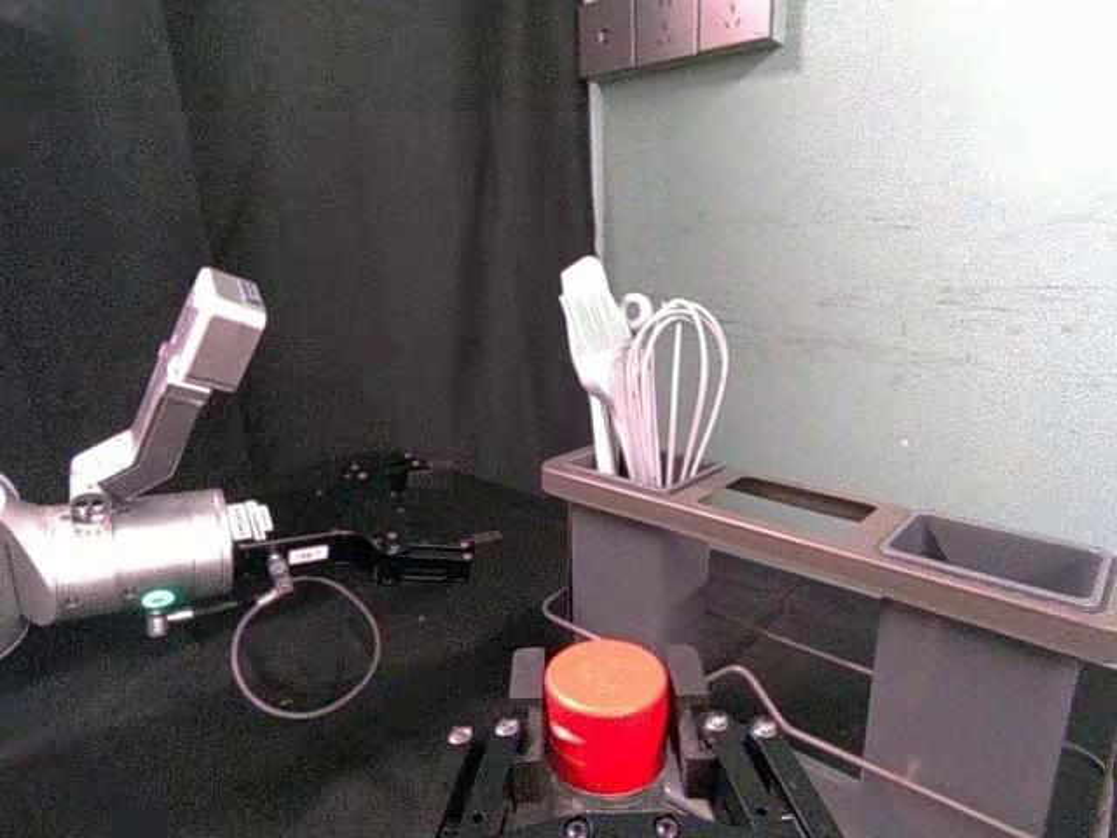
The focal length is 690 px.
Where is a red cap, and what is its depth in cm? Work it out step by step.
Position in the image: (606, 718)
Edges: (547, 718), (671, 718)
Size in the image = 671 − 547 = 124 px
True size ≈ 2.6 cm
Depth = focal length × true size / size in the image = 690 × 2.6 / 124 = 14.5 cm
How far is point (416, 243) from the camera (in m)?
0.861
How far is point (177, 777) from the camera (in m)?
0.367
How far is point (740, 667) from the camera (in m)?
0.441
